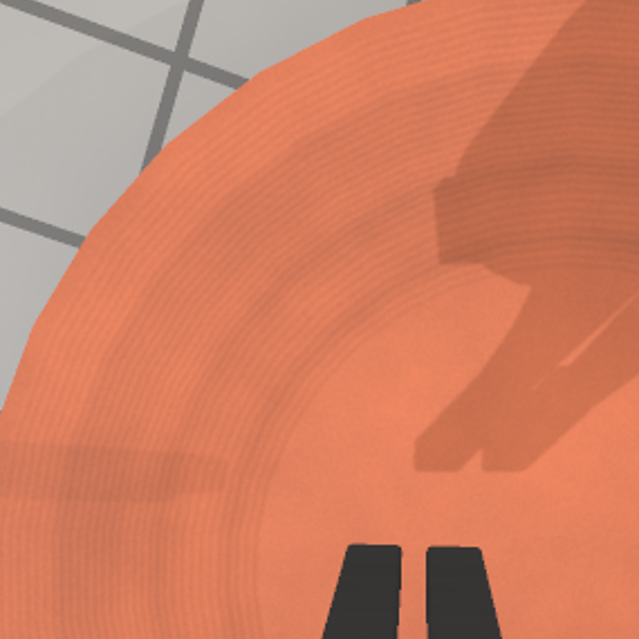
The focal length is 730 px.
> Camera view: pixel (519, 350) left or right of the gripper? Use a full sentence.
With respect to the fingers, pixel (519, 350) is located on the right.
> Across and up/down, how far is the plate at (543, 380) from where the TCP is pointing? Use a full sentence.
In the wrist camera view, aligning the jaws with the plate at (543, 380) takes a move of 28 mm to the right and 29 mm up.
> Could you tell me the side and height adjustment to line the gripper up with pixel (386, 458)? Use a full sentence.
The alignment correction needed for pixel (386, 458) in the tool frame is 6 mm to the left and 12 mm up.
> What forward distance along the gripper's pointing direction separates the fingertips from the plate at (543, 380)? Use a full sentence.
Counting only the direction the gripper points, the plate at (543, 380) is ahead of the jaw tips by 34 mm.
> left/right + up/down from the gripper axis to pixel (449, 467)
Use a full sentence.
The sideways and vertical offset from the gripper's axis to pixel (449, 467) is 7 mm to the right and 9 mm up.
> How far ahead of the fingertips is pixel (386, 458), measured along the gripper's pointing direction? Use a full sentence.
To be level with pixel (386, 458), the gripper must still advance 32 mm.
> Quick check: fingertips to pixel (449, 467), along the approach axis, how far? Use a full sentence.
The forward offset of pixel (449, 467) from the gripper's fingertips along the gripper's pointing direction is 33 mm.
